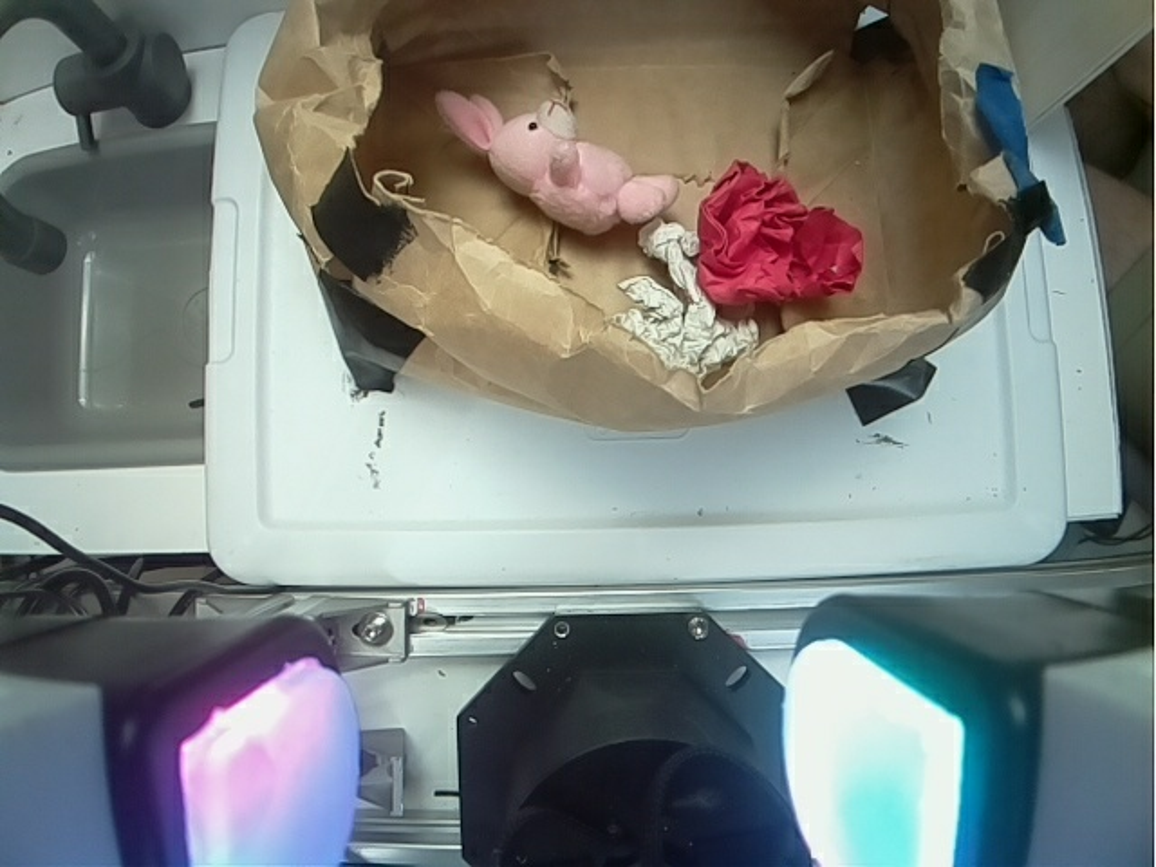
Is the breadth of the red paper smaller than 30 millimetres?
No
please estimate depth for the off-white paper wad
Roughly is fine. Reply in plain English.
It's roughly 237 millimetres from the lens.
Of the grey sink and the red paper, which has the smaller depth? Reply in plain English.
Going with the red paper.
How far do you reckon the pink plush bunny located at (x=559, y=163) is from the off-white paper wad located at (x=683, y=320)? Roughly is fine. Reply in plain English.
approx 81 millimetres
